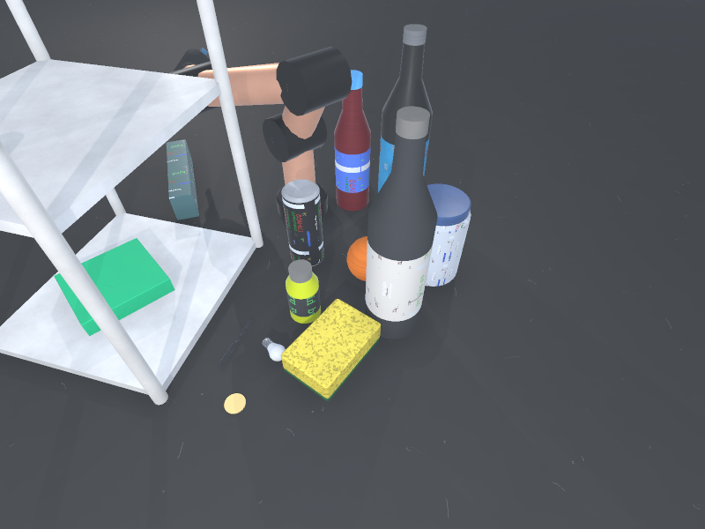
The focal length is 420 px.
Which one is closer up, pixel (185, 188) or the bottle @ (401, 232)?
the bottle @ (401, 232)

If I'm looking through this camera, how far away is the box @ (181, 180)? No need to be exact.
74 cm

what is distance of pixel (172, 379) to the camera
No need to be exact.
53 cm

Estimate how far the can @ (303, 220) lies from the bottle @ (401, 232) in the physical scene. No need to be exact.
20 cm

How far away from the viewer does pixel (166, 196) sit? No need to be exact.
79 cm

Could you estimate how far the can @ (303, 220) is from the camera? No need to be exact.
59 cm

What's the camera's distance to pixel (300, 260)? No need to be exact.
55 cm

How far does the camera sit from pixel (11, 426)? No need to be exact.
49 cm

